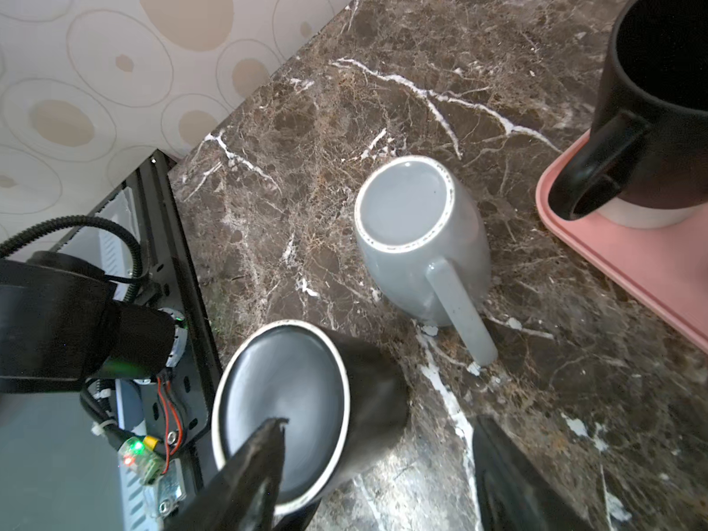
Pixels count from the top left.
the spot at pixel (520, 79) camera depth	256 mm
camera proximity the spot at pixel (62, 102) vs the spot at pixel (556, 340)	The spot at pixel (556, 340)
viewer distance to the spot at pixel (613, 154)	122 mm
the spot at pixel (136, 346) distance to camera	269 mm
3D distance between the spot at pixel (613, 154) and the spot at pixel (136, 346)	350 mm
